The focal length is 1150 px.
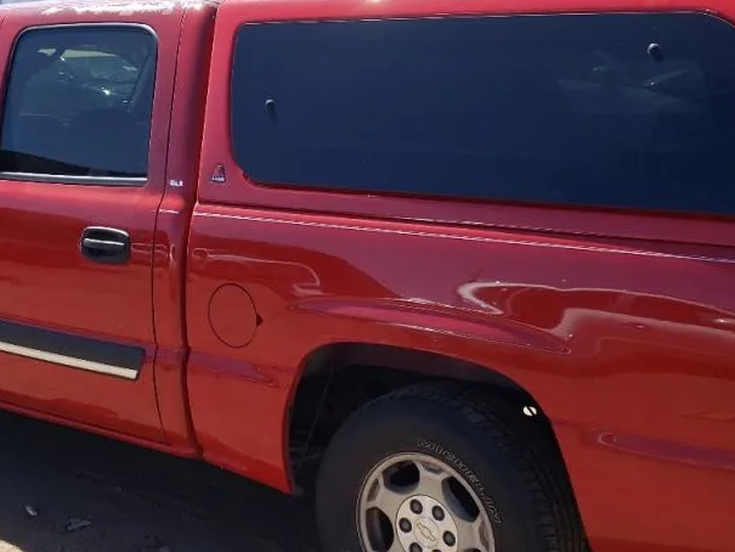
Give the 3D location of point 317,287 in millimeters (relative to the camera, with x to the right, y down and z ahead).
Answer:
(-150, 35, 3437)

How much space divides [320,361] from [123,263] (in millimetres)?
826

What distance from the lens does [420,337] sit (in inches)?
128

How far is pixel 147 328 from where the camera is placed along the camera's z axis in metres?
3.90

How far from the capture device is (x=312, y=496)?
4746 mm

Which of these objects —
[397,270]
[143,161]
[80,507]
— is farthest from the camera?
[80,507]

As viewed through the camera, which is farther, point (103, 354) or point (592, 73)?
point (103, 354)

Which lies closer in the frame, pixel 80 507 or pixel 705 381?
pixel 705 381

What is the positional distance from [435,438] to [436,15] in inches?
48.3

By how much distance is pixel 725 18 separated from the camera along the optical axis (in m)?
2.87

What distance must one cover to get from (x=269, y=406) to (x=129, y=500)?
4.49 ft

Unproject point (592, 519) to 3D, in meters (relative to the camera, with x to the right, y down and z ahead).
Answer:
(0.61, 0.66, 3.09)

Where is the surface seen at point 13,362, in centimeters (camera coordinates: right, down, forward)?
(-136, 33, 438)

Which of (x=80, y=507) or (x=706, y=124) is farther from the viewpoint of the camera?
(x=80, y=507)

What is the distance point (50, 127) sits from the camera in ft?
14.1

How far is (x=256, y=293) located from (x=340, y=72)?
0.73 metres

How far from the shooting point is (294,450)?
3824 millimetres

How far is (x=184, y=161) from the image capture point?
3.84 meters

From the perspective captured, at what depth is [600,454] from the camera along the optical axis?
118 inches

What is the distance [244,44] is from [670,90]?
1475 mm

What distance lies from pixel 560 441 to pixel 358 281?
0.75 metres

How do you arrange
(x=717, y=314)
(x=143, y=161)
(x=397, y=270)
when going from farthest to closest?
1. (x=143, y=161)
2. (x=397, y=270)
3. (x=717, y=314)

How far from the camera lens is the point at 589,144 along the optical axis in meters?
3.05
